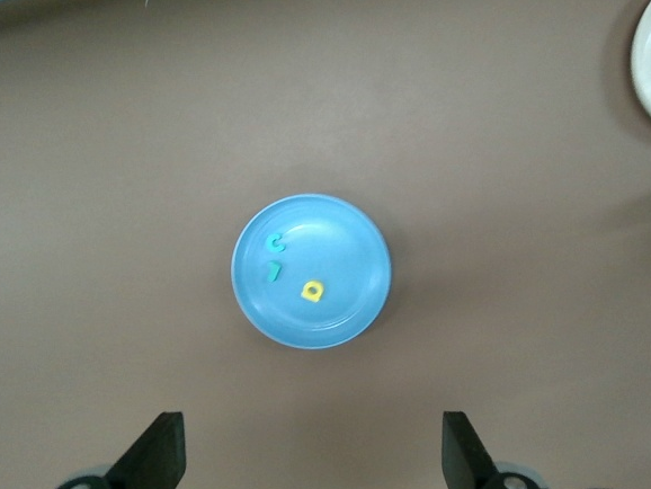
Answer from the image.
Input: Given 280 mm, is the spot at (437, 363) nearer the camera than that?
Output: no
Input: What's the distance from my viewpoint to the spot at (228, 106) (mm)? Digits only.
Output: 545
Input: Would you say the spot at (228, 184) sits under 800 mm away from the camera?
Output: yes
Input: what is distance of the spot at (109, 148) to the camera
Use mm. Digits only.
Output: 560
